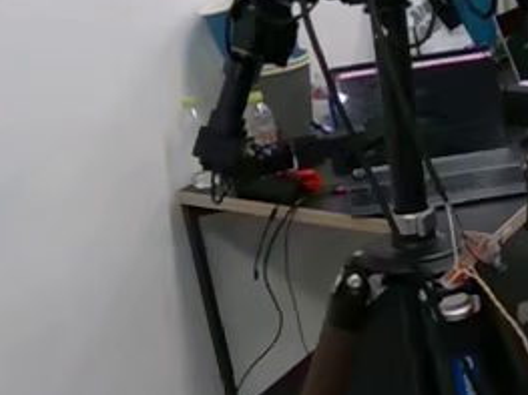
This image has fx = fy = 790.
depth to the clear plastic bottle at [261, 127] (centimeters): 182
